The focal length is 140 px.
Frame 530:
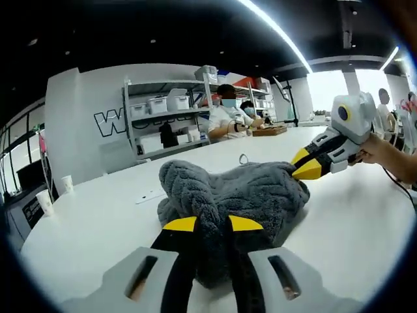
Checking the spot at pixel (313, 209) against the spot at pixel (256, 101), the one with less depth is the spot at pixel (313, 209).
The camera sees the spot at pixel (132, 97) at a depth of 7 feet.
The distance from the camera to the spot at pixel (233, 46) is 8 feet.
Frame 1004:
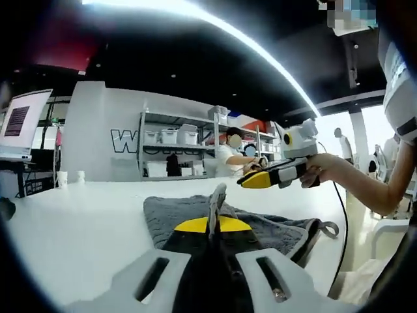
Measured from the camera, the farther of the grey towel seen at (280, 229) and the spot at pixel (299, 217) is the spot at pixel (299, 217).
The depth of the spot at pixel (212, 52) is 6 feet.
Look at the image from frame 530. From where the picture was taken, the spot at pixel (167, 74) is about 8 feet away.
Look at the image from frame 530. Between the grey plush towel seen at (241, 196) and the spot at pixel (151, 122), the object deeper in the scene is the spot at pixel (151, 122).
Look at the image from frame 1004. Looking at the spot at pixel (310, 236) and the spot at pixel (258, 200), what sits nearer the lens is the spot at pixel (310, 236).
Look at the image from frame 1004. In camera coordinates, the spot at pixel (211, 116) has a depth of 11 feet.
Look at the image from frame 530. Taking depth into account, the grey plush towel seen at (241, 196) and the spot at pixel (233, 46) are 11 feet apart.
